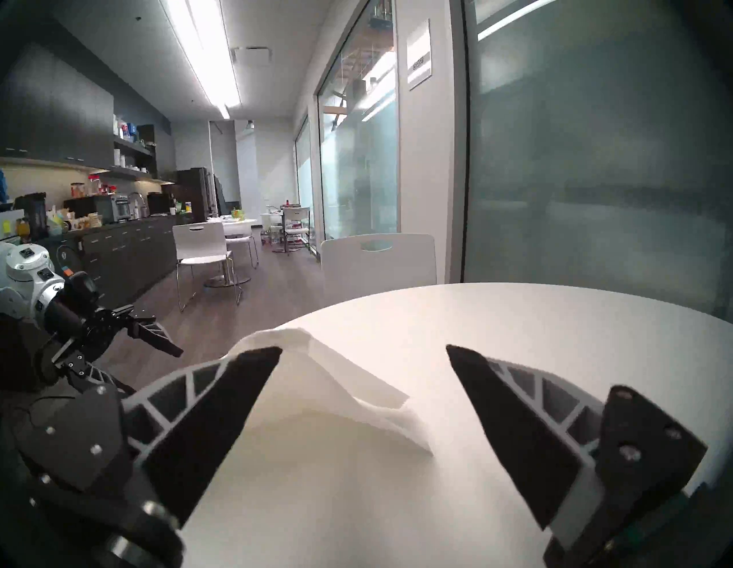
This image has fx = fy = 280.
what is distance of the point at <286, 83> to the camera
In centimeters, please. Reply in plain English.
The estimated depth of the point at <286, 83> from the camera is 440 cm.
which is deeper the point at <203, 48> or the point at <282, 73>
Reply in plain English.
Comparing the point at <282, 73> and the point at <203, 48>, the more distant object is the point at <282, 73>.
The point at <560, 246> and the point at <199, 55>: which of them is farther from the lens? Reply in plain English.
Depth comparison of the point at <560, 246> and the point at <199, 55>: the farther is the point at <199, 55>.
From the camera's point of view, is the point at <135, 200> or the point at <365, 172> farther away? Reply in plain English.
Between the point at <365, 172> and the point at <135, 200>, the one lying at greater depth is the point at <135, 200>.
